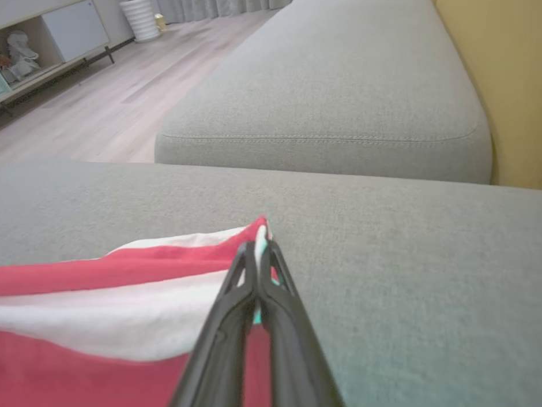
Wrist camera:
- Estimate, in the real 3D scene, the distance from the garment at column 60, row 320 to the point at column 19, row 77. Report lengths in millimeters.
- 2611 millimeters
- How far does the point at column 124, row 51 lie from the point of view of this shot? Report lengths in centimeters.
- 286 centimeters
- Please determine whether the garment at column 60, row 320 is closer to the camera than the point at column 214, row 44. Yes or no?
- Yes
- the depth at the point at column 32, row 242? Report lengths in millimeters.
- 262 millimeters
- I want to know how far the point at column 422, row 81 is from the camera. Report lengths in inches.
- 19 inches
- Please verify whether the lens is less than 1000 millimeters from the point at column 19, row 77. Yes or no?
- No
